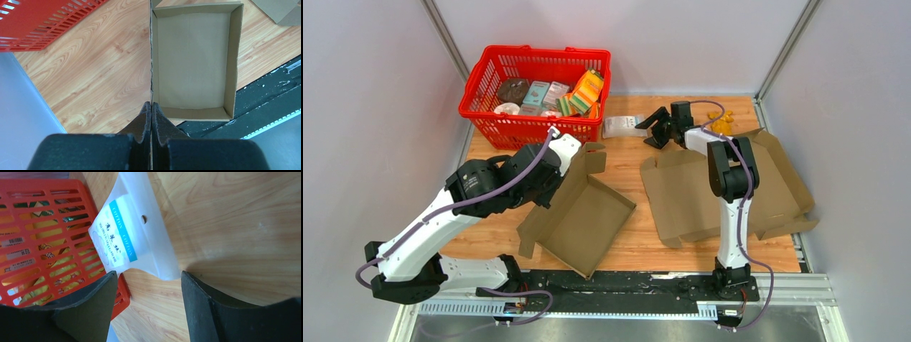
Guess how far point 6,93 is from the lens. (Unit: centimetres) -> Close to 47.8 cm.
Compute the norm of the vector from point 78,39 to the paper box at 193,60. (Unit: centimetres) -> I get 35.2 cm.
Between point 124,92 and point 156,78, how far is it? (Unit: centimetres) -> Around 11.7 cm.
